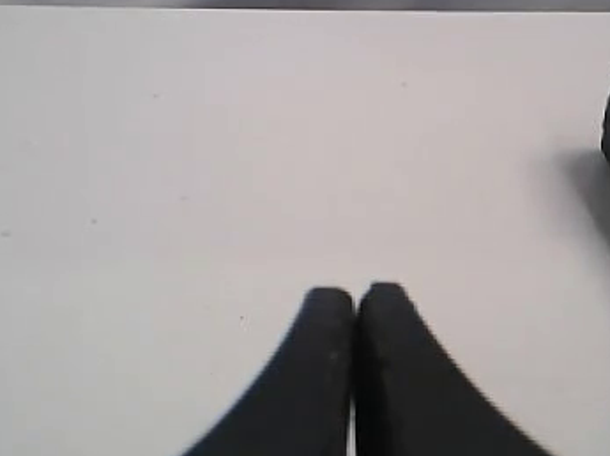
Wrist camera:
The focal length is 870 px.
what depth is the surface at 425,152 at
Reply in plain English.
Looking through the camera, the surface at 425,152 is about 507mm away.
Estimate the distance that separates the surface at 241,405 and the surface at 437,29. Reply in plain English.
The real-world distance between the surface at 241,405 and the surface at 437,29 is approximately 602mm.
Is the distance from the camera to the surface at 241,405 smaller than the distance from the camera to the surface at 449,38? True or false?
True
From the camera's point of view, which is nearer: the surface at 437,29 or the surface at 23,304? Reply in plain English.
Comparing the surface at 437,29 with the surface at 23,304, the nearer to the camera is the surface at 23,304.
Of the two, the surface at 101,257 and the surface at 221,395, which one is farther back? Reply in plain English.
As for the surface at 101,257 and the surface at 221,395, the farther away is the surface at 101,257.
